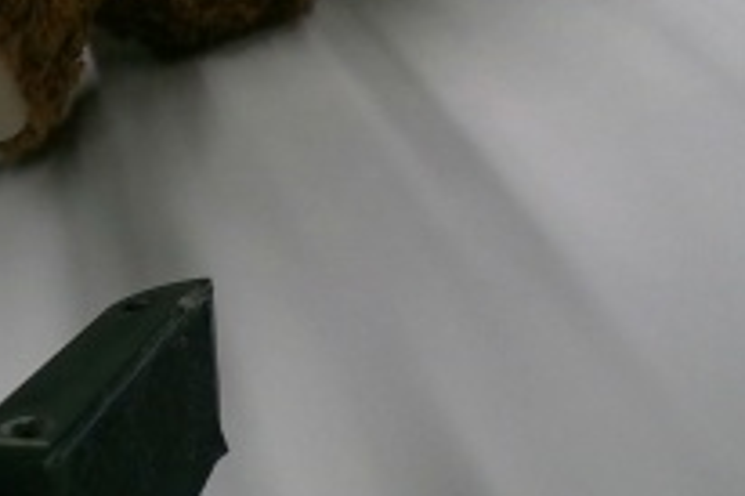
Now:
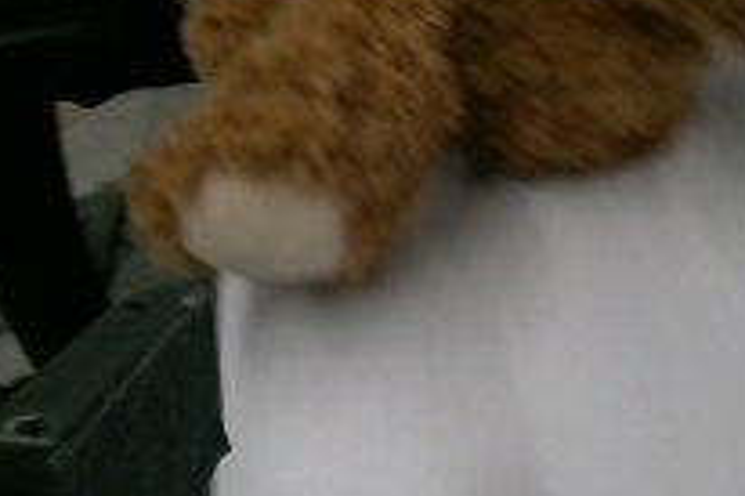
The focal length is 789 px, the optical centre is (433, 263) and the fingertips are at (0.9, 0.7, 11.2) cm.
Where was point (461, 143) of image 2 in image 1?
[132, 29]
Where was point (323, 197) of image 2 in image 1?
out of view
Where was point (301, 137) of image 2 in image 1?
out of view
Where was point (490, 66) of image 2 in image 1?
out of view
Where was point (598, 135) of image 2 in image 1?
out of view
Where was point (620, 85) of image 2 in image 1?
out of view
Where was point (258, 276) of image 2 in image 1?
out of view
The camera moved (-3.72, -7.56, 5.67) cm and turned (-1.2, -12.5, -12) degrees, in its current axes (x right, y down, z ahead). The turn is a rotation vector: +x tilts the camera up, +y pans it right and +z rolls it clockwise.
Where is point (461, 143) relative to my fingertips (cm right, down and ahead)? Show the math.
Match in image 1: (132, 29)
Lens distortion: small
Without the rotation = (132, 29) rotated by (1.2, 12.5, 12) degrees = (368, -15)
Parallax in y = -15 − 143 = -158 px
Pixels from centre = -15 − 263 = -278 px
Depth = (focal length × move down − pixels from centre × move ahead) / parallax = (789 × (-7.56) − (-278) × 5.67) / (-158) = (-5964.84 − (-1576.26)) / (-158) = -4388.58 / (-158) = 27.8 cm
Right of the camera = (x − centre x) × depth / focal length = (461 − 433) × 27.8 / 789 = 1.0 cm
Down from the camera = (y − centre y) × depth / focal length = (143 − 263) × 27.8 / 789 = -4.2 cm
From the fingertips = (right, down, depth) − fingertips = (1.0, -4.2, 27.8) − (0.9, 0.7, 11.2) = (0.1, -4.9, 16.6) cm
Is that point where the fingertips would close? no
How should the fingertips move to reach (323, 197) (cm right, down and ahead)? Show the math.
Match in image 1: out of view, so can't triangulate
Depth by eye ≈ 20.9 cm
Right of the camera = (x − centre x) × depth / focal length = (323 − 433) × 20.9 / 789 = -2.9 cm
Down from the camera = (y − centre y) × depth / focal length = (197 − 263) × 20.9 / 789 = -1.7 cm
From the fingertips = (right, down, depth) − fingertips = (-2.9, -1.7, 20.9) − (0.9, 0.7, 11.2) = (-3.8, -2.4, 9.7) cm
Is that point where the fingertips would close? no
